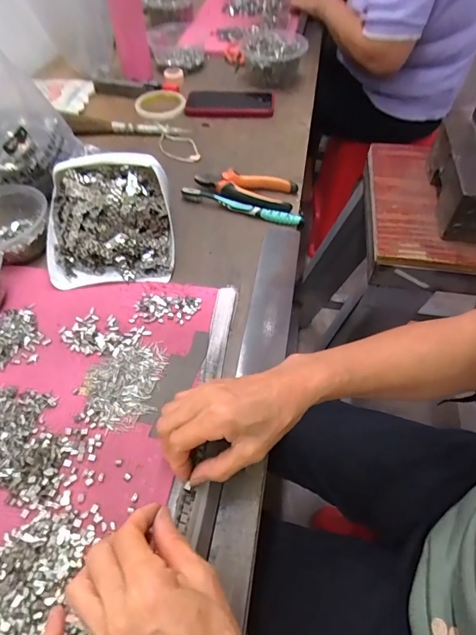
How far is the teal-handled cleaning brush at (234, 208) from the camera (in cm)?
56.7
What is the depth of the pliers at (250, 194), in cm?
58.5
